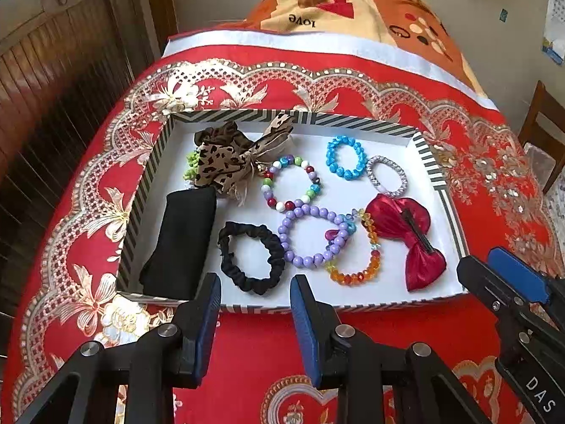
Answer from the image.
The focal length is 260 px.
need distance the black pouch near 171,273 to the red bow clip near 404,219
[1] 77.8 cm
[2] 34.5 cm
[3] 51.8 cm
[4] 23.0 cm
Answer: 4
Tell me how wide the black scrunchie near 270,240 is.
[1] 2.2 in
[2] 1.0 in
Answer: 1
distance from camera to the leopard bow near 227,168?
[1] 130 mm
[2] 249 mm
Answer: 2
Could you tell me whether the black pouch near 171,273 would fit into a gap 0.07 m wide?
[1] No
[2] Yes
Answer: 2
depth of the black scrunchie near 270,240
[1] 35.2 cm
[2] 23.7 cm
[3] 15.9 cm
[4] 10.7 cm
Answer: 2
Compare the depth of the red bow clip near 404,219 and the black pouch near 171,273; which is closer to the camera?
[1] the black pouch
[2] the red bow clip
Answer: 1
